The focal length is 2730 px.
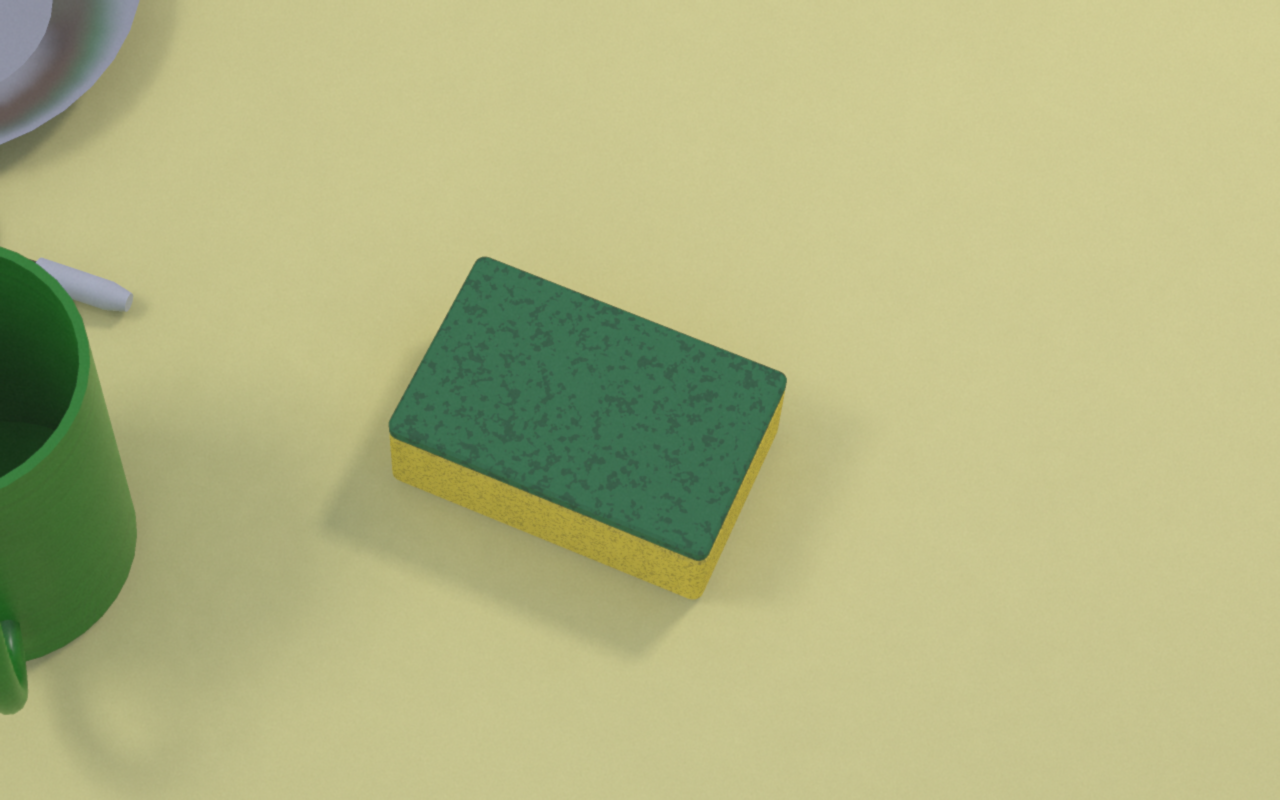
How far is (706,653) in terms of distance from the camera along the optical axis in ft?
2.759

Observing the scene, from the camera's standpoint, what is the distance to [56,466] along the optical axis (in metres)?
0.749

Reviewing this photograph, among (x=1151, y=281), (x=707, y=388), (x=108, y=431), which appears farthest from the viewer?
(x=1151, y=281)

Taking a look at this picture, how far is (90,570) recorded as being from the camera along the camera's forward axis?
31.84 inches

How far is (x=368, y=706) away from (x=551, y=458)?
0.093m

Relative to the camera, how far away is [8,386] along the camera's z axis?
841 mm

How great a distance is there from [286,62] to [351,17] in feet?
0.095

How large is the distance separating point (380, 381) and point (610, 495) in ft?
0.326

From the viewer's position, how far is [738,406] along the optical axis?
84.3 cm

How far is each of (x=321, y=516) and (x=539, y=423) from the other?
0.078 metres

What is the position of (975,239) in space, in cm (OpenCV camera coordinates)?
(11.3, -5.4, 91.7)

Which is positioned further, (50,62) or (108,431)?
(50,62)

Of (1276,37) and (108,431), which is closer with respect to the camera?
(108,431)

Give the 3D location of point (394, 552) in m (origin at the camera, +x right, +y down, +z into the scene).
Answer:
(-0.077, 0.048, 0.853)

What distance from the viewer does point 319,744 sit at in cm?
82.1

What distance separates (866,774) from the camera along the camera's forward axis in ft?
2.705

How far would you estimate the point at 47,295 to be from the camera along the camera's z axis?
77.2 centimetres

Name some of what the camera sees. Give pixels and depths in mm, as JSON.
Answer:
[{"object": "sponge", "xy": [587, 426], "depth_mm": 837}]
